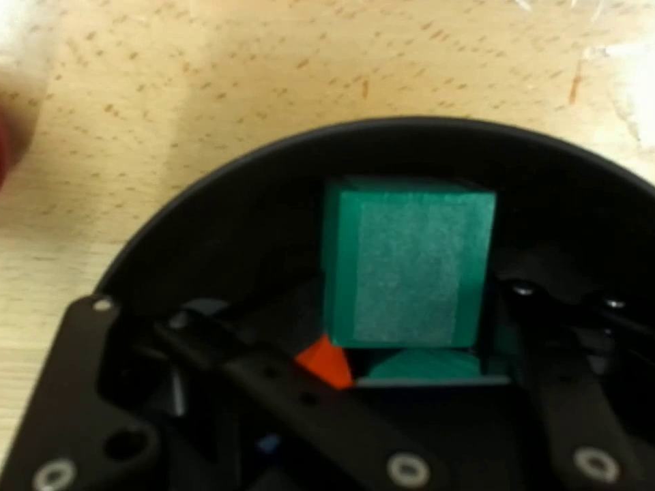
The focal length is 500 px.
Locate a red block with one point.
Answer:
(326, 364)

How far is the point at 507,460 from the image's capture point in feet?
0.260

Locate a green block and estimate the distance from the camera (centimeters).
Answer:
(409, 266), 13.0 centimeters

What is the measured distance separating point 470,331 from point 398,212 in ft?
0.127

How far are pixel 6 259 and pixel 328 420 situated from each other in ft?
0.474

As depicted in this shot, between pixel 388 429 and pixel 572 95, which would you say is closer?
pixel 388 429

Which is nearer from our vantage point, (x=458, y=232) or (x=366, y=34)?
(x=458, y=232)

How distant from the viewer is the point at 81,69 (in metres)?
0.152

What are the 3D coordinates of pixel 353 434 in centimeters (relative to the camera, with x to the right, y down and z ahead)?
(0.4, 2.7, 7.3)

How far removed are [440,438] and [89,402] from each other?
57 millimetres

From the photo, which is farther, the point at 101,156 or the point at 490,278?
the point at 101,156

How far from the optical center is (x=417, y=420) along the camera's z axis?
75 mm

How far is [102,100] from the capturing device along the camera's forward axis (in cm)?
15.5

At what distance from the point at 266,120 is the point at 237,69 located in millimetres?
18

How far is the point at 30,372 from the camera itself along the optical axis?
180 millimetres

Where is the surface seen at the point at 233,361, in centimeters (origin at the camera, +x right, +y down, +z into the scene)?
(-1.8, 2.2, 9.6)

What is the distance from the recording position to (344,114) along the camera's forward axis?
16.3 cm

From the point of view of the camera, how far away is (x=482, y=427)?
0.086 metres

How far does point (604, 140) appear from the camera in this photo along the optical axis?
0.173m
